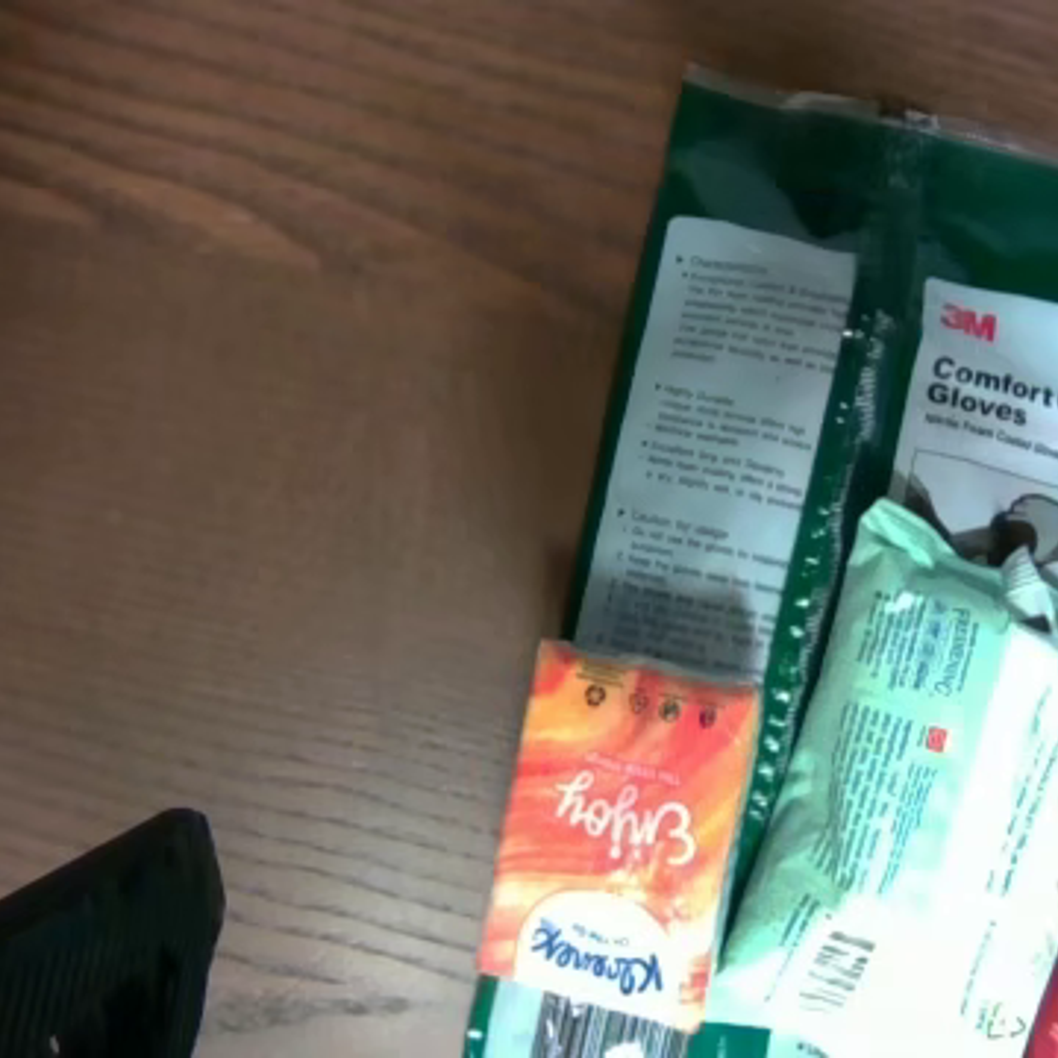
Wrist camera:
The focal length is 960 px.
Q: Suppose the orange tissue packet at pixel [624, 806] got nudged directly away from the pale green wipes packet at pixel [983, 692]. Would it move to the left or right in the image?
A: left
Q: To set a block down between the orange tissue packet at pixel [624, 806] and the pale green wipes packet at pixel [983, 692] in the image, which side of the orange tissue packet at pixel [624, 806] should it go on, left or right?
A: right
